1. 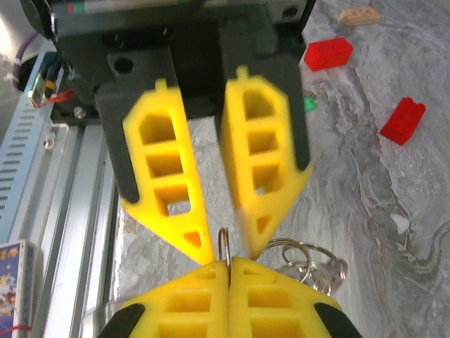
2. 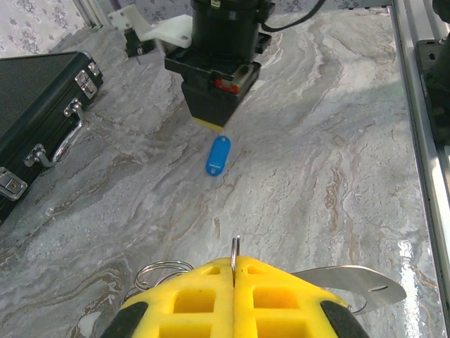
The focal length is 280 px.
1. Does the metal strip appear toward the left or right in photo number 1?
left
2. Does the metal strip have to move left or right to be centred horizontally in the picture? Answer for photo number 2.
left
